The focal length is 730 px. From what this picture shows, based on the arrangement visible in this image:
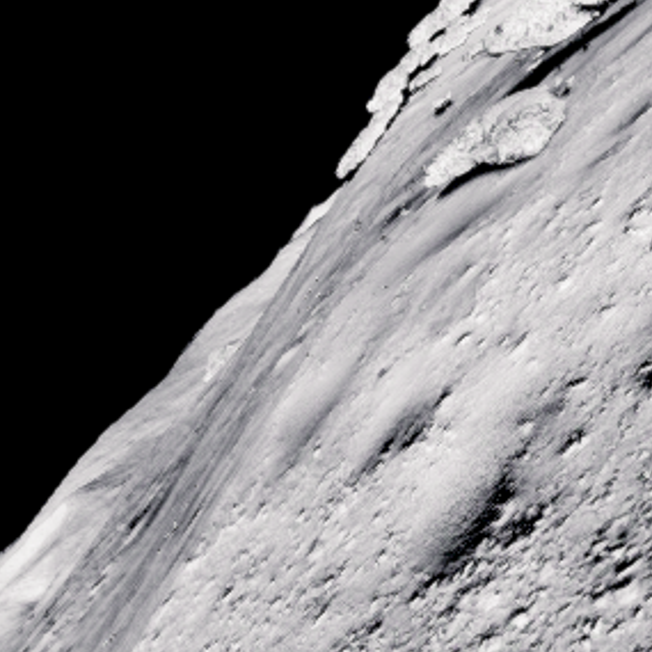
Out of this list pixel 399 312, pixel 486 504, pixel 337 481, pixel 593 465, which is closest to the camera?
pixel 593 465

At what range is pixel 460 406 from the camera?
3.37 metres

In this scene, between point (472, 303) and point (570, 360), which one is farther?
point (472, 303)

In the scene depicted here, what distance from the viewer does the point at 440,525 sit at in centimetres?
285

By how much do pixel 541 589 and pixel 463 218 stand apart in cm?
359

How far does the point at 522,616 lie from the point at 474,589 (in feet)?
1.05

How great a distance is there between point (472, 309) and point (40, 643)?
19523mm

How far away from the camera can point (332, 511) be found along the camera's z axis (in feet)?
12.2

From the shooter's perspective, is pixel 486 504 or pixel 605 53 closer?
pixel 486 504

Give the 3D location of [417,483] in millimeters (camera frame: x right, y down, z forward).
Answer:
(418, 719, 3217)

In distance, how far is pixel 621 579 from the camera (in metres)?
1.82

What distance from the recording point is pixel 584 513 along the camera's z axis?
2.17 m

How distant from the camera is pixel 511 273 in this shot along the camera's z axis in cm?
388

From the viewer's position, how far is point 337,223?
18159 mm

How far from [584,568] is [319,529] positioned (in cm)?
193

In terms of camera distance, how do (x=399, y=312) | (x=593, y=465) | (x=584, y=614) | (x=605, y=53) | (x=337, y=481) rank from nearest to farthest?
(x=584, y=614) → (x=593, y=465) → (x=337, y=481) → (x=399, y=312) → (x=605, y=53)

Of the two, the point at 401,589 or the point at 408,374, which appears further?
the point at 408,374

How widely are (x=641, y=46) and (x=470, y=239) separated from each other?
84.3 inches

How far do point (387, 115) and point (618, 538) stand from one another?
19.9m

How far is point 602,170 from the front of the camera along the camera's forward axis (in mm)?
3844

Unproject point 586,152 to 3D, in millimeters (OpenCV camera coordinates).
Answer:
(1554, -1011, 4321)

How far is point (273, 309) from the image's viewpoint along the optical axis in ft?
72.4

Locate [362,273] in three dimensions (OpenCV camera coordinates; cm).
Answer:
(52, -62, 962)
